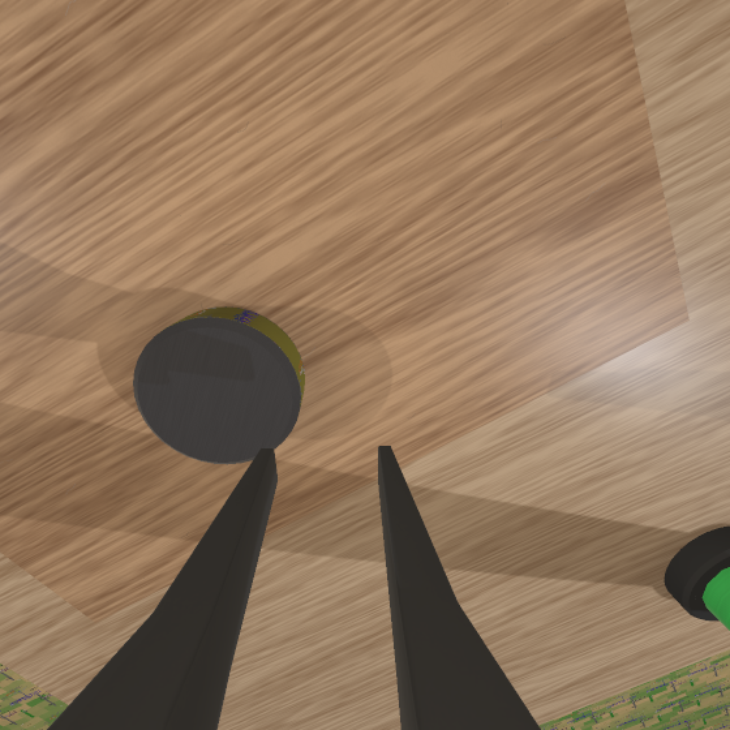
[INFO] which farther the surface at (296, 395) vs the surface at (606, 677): The surface at (606, 677).
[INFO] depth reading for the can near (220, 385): 18 cm.
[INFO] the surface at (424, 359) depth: 22 cm.
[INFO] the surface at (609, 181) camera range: 19 cm.
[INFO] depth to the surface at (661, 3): 17 cm.
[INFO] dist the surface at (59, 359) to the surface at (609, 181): 32 cm.
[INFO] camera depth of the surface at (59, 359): 20 cm.
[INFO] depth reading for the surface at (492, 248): 20 cm.
